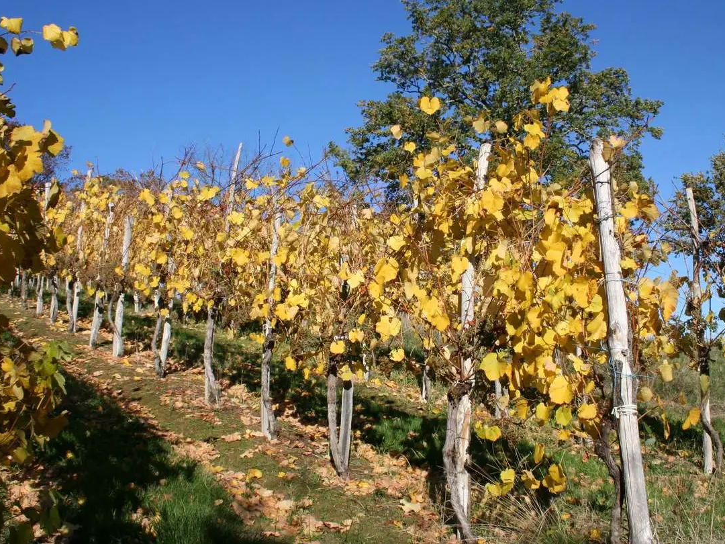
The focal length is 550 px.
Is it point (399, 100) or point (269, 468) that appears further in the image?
point (399, 100)

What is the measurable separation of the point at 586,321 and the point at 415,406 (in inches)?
232

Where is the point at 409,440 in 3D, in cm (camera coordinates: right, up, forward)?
(57, -201, 654)

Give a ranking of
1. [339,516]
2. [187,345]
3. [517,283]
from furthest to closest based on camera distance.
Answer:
[187,345] → [339,516] → [517,283]

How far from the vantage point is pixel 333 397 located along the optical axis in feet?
18.6

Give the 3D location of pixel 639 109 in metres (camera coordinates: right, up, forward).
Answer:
(8.55, 5.03, 16.37)

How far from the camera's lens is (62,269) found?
13062mm

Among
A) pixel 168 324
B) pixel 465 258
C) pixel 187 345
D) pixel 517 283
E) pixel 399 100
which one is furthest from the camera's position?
pixel 399 100

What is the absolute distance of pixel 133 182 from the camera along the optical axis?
11.1 meters

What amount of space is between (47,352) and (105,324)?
1213cm

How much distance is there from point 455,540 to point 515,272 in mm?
2111

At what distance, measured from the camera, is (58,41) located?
6.45ft

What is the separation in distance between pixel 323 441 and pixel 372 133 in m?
13.8

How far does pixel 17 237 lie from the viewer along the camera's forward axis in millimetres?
2264

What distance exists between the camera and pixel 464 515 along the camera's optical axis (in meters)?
3.73

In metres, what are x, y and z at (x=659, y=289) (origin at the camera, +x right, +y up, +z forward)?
(1.46, -0.09, 2.60)

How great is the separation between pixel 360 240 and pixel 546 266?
3205 mm

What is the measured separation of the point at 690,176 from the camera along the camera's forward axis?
775cm

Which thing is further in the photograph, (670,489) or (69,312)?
(69,312)

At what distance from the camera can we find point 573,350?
3.14 meters

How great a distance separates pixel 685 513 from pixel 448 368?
2.18 m

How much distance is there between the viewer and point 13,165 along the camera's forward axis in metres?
2.00
